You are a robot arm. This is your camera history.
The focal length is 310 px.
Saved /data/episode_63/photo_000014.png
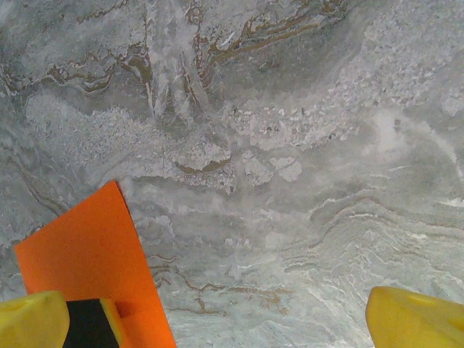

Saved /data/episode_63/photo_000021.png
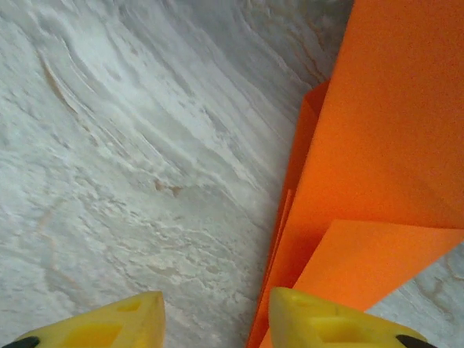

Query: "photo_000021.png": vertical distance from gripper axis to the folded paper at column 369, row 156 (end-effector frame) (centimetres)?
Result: Up 2.9 centimeters
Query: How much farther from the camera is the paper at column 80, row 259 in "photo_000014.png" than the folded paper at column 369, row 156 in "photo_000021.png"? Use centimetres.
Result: 13.5 centimeters
